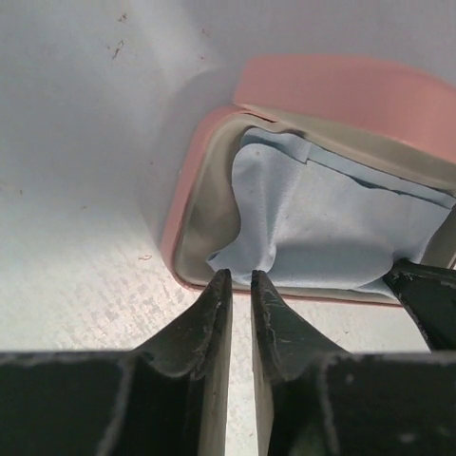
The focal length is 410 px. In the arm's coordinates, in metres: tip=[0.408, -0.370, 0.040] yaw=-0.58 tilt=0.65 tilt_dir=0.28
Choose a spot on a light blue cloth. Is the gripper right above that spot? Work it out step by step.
Light blue cloth: pixel (325, 218)
Going straight down, the gripper lands at: (221, 258)
Error right in the image ~ 0.052 m
Error up in the image ~ 0.007 m
Image right, in the arm's axes = (cos(yaw), sin(yaw)) = (cos(-0.58), sin(-0.58)) = (0.836, -0.548)
Image up, in the arm's axes = (-sin(yaw), cos(yaw)) = (0.548, 0.836)
Move = error right * image right + error up * image up = 0.052 * (0.836, -0.548) + 0.007 * (0.548, 0.836) = (0.047, -0.023) m
New position = tip + move = (0.408, -0.370) + (0.047, -0.023) = (0.455, -0.393) m
Distance to move = sqrt(0.047**2 + (-0.023)**2) = 0.052 m
Lined up (within 0.02 m)? 0.052 >= 0.02, so no
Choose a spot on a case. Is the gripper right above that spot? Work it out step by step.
Case: pixel (409, 99)
Going straight down, the gripper lands at: (221, 258)
Error right in the image ~ 0.008 m
Error up in the image ~ 0.068 m
Image right, in the arm's axes = (cos(yaw), sin(yaw)) = (cos(-0.58), sin(-0.58)) = (0.836, -0.548)
Image up, in the arm's axes = (-sin(yaw), cos(yaw)) = (0.548, 0.836)
Move = error right * image right + error up * image up = 0.008 * (0.836, -0.548) + 0.068 * (0.548, 0.836) = (0.044, 0.052) m
New position = tip + move = (0.408, -0.370) + (0.044, 0.052) = (0.452, -0.318) m
Distance to move = sqrt(0.044**2 + 0.052**2) = 0.068 m
Lined up (within 0.02 m)? 0.068 >= 0.02, so no
